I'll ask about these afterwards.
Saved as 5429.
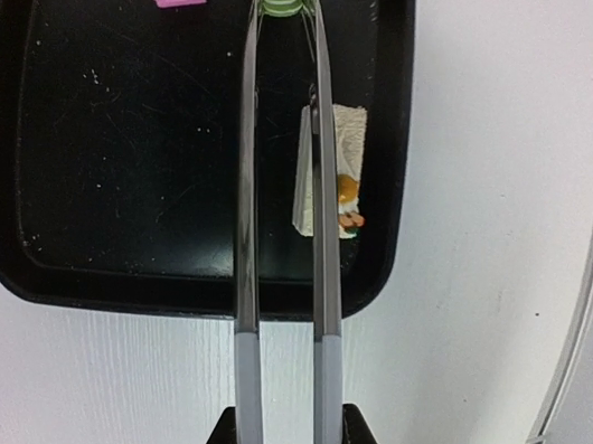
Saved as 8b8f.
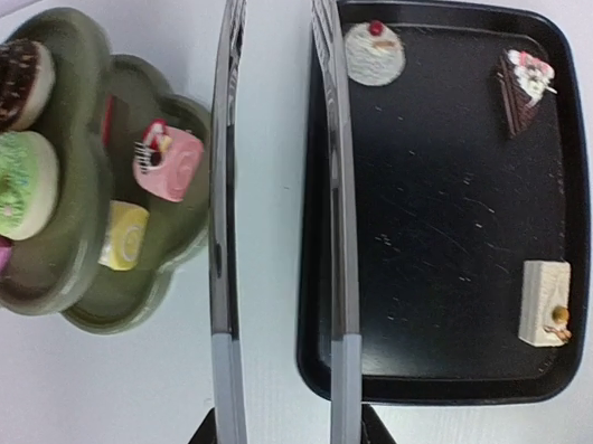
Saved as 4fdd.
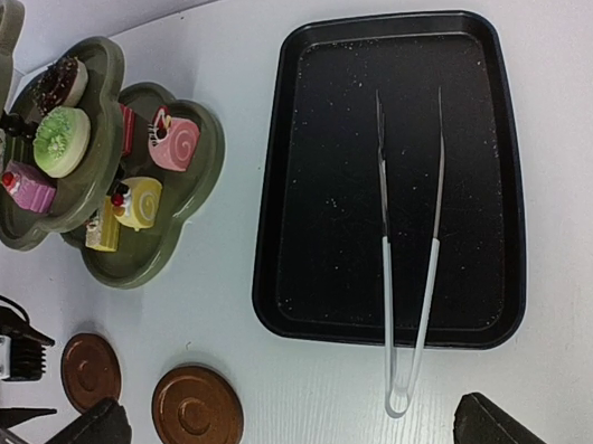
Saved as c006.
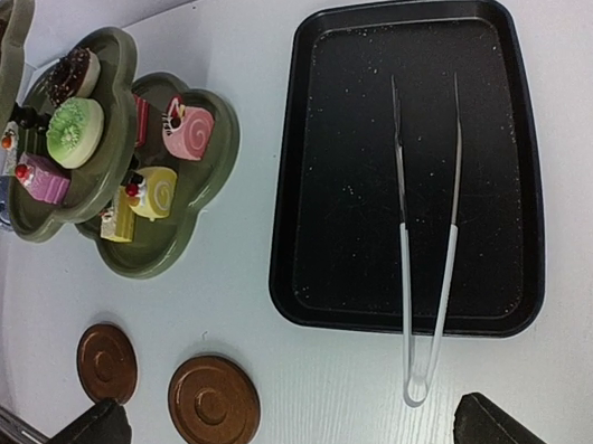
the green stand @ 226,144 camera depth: 41.6 centimeters
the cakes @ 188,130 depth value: 40.4 centimeters
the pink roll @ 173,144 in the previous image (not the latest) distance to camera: 40.5 centimeters
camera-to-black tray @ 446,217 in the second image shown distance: 29.7 centimeters
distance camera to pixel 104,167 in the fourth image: 30.9 centimeters
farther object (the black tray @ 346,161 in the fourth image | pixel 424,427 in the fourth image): the black tray @ 346,161 in the fourth image
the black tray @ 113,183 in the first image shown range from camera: 20.1 centimeters
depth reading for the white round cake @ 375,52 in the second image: 28.7 centimeters
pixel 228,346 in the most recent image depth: 37.6 centimeters
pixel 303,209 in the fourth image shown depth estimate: 37.8 centimeters
